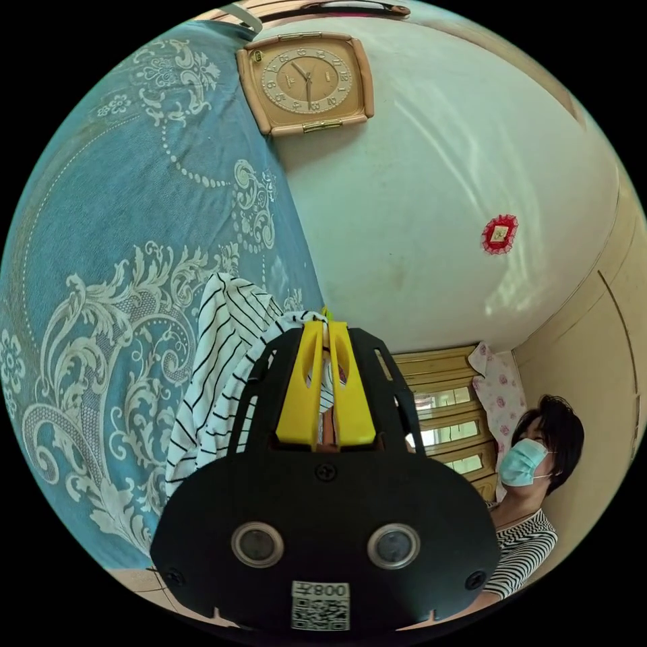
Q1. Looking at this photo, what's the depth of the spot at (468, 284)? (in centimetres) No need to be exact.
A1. About 170 centimetres from the camera.

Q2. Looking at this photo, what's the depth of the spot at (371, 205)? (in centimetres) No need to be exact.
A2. About 111 centimetres from the camera.

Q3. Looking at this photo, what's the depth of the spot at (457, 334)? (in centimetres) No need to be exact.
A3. About 267 centimetres from the camera.

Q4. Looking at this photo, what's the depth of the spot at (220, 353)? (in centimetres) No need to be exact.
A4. About 42 centimetres from the camera.

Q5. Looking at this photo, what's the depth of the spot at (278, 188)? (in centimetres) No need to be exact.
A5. About 82 centimetres from the camera.

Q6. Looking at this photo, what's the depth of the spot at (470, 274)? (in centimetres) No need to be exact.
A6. About 158 centimetres from the camera.

